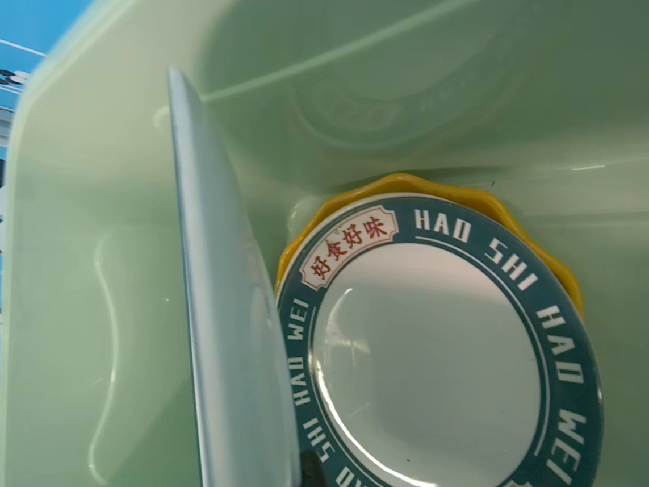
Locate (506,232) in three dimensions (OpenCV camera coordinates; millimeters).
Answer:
(81, -4, 187)

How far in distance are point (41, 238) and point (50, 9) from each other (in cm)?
22.2

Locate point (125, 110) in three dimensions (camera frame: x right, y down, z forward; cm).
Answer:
(-8.6, -5.4, 15.6)

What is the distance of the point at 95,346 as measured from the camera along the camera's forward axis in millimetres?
194

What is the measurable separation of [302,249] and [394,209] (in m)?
0.07

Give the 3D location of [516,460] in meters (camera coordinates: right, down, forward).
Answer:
(0.088, 0.096, 0.189)

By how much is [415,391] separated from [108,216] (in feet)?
0.65

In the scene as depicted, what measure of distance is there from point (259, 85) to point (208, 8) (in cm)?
3.8

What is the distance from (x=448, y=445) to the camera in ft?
0.70

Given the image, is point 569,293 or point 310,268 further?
point 310,268

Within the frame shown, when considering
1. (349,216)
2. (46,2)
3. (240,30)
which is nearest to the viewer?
(240,30)

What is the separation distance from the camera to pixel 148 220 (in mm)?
216

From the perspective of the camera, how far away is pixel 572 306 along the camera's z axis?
0.17 metres

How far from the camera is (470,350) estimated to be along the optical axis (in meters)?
0.21

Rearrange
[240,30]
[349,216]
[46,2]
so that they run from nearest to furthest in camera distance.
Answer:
[240,30] → [349,216] → [46,2]

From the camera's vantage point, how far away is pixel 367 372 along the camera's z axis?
9.68 inches

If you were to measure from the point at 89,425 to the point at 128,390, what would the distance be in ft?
0.08

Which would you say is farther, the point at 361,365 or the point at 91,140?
the point at 361,365

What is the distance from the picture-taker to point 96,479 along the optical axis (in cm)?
19.3

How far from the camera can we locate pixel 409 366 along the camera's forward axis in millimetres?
232

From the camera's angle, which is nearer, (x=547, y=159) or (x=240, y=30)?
(x=240, y=30)

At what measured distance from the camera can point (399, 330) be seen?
0.24 meters

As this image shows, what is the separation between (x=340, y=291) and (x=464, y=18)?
0.566ft
